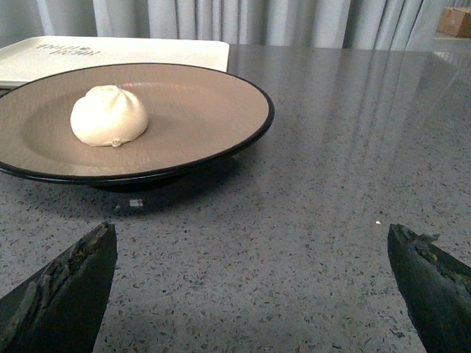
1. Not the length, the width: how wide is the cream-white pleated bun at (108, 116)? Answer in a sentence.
I'd say 5.7 cm.
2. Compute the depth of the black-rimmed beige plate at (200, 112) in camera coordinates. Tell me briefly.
About 30.6 cm from the camera.
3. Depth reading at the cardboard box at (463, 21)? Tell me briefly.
71.5 cm or so.
